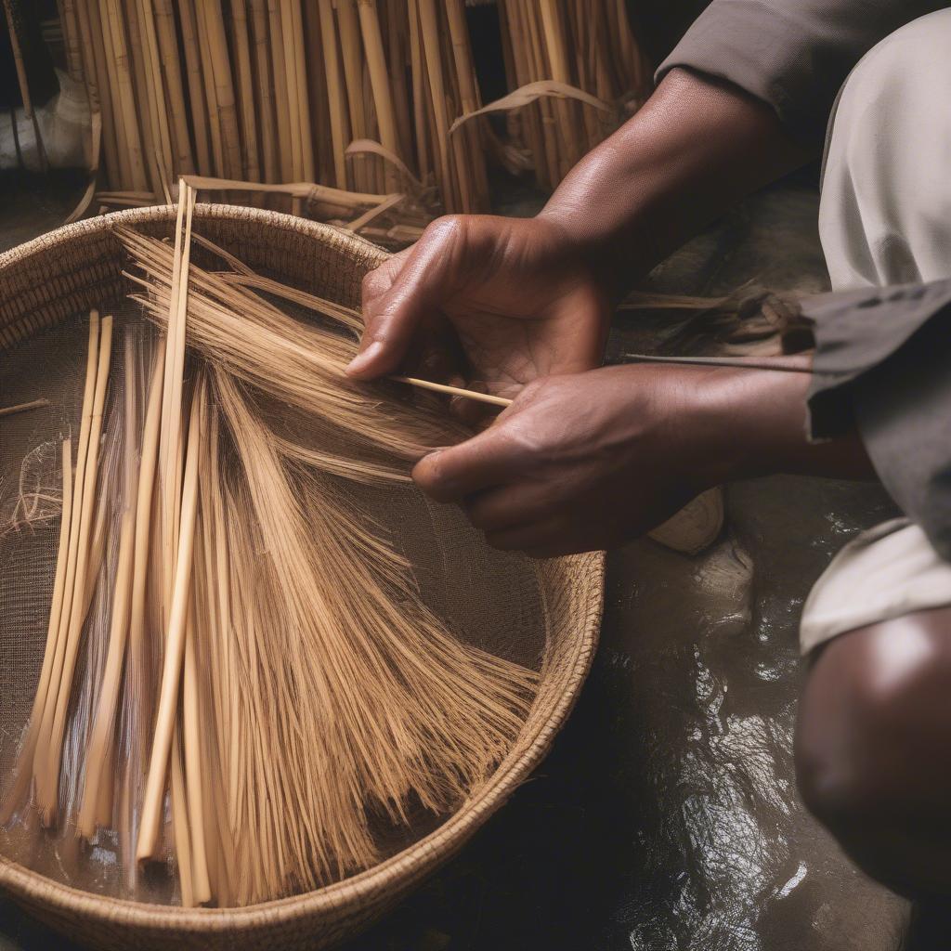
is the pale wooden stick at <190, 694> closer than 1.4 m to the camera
yes

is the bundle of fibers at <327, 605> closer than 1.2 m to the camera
yes

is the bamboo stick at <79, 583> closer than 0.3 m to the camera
no

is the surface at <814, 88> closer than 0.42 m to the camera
no

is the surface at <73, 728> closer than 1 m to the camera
yes

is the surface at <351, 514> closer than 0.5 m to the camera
no

